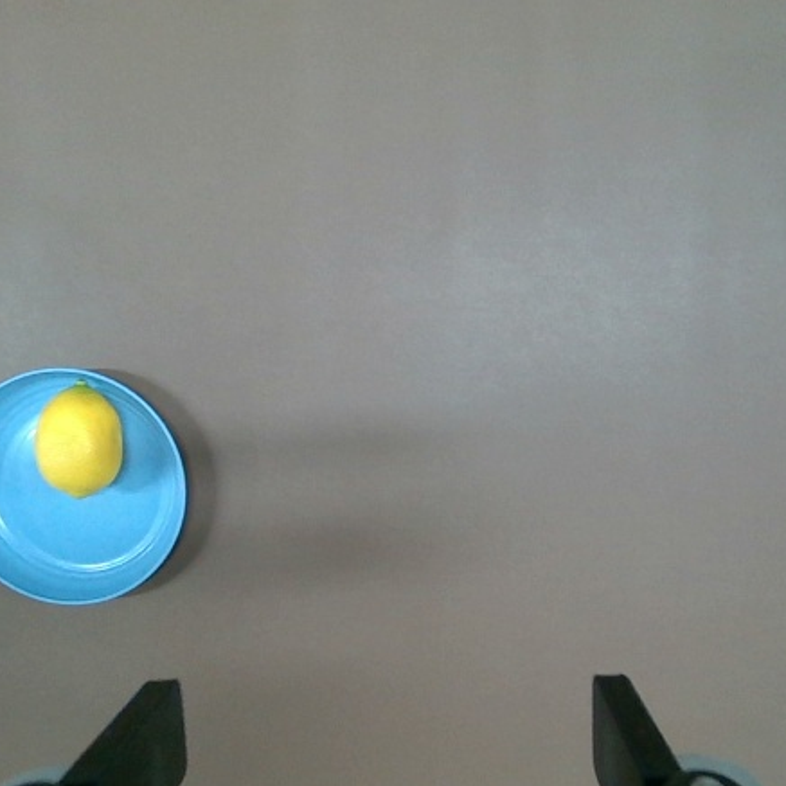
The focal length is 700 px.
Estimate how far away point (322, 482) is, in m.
0.589
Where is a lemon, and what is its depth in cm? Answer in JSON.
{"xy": [80, 441], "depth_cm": 52.8}
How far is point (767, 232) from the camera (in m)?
0.563
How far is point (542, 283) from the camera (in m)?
0.570
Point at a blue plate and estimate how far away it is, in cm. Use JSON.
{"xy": [99, 538], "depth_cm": 58.7}
